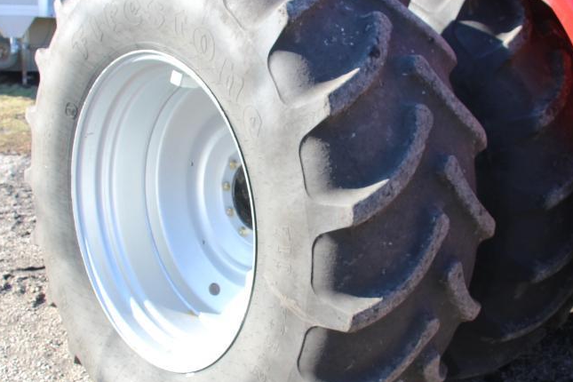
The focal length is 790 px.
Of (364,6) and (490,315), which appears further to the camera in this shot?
(490,315)

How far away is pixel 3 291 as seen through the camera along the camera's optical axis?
334cm

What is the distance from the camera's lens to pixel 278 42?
1596 mm

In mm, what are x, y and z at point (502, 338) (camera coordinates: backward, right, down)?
(-2046, 558, 382)

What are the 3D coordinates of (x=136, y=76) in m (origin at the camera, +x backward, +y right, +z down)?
(-2.24, -0.43, -0.33)

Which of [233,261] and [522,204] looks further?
[233,261]

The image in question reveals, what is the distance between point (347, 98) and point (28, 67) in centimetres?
1250

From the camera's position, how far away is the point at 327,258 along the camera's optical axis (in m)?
1.56

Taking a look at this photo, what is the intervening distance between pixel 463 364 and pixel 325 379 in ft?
2.11

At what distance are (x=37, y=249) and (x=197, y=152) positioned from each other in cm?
174

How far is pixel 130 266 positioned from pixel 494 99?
47.1 inches

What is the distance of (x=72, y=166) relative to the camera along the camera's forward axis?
92.2 inches

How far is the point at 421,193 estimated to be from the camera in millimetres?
1589

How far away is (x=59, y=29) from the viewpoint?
89.9 inches

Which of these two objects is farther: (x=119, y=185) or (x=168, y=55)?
(x=119, y=185)

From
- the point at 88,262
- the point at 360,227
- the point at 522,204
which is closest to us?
the point at 360,227

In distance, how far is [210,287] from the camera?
2.42 m

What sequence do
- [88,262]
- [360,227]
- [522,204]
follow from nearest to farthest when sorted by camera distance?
1. [360,227]
2. [522,204]
3. [88,262]

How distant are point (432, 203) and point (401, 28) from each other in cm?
38

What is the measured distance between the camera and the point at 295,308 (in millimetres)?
1627

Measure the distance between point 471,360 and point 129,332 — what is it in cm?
96

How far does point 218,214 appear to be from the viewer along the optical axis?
98.1 inches

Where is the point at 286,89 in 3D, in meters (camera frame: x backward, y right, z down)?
(-1.58, 0.00, -0.20)
